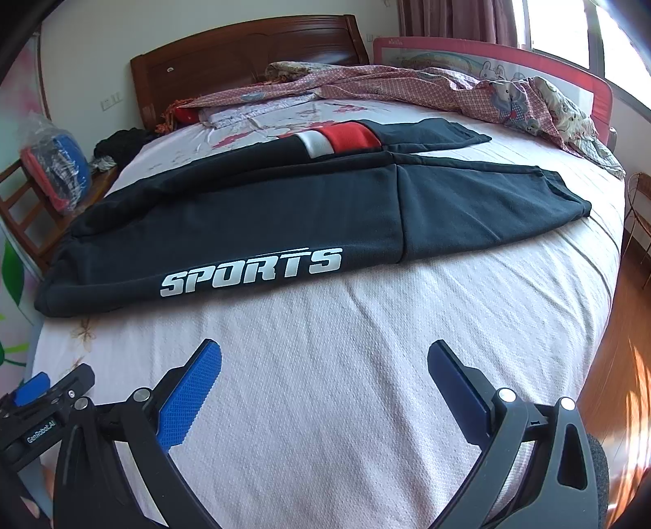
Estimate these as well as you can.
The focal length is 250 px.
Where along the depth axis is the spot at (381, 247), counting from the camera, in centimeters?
18.9 centimeters
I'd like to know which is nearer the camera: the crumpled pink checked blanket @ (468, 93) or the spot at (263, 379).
the spot at (263, 379)
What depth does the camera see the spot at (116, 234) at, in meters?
0.269 meters
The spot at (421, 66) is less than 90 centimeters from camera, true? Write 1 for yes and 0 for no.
0
